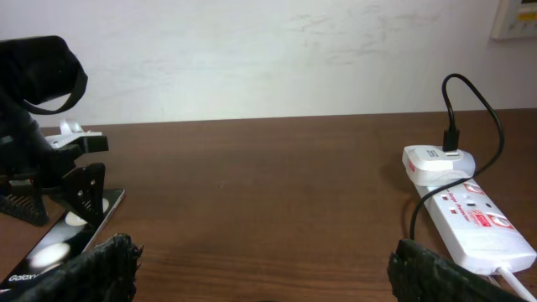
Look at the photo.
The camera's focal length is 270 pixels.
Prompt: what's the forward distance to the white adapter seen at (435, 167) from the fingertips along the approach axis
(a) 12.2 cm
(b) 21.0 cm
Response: b

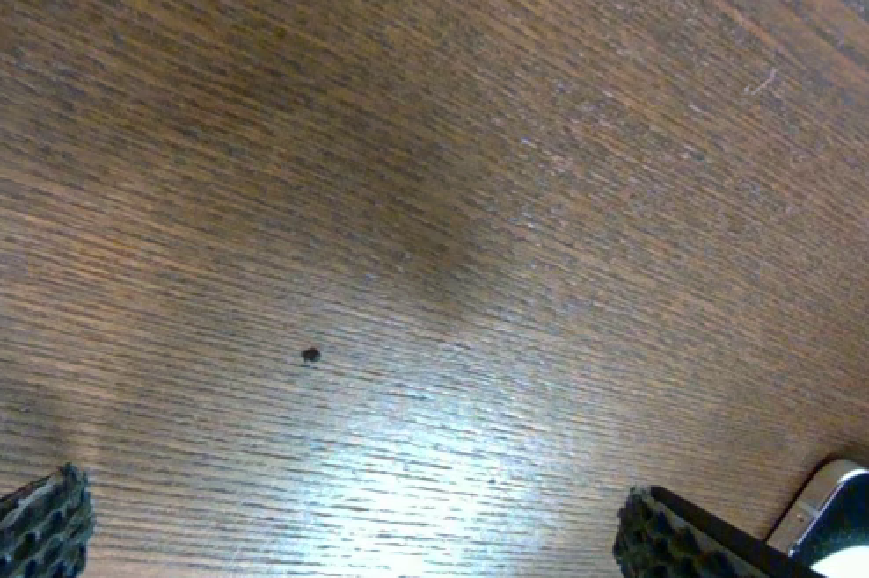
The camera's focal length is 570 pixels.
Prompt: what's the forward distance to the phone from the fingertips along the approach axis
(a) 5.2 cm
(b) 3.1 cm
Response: a

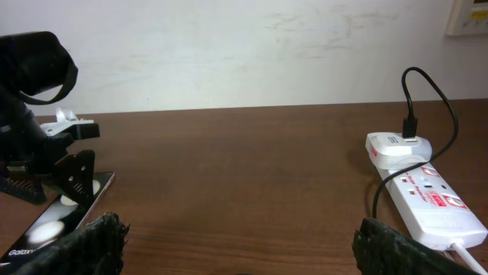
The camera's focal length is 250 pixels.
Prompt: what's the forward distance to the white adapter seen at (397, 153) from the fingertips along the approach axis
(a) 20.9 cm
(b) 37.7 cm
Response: a

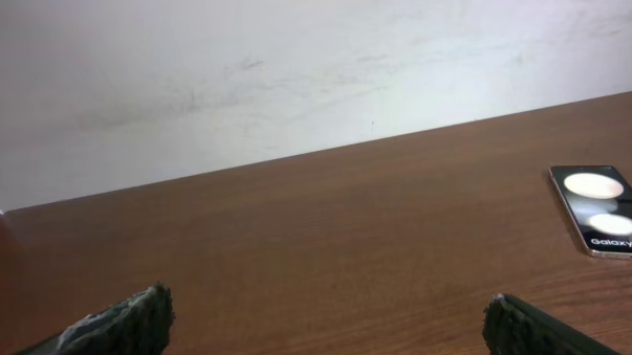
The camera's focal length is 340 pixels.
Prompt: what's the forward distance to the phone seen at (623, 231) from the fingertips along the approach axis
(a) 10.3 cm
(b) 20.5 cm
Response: b

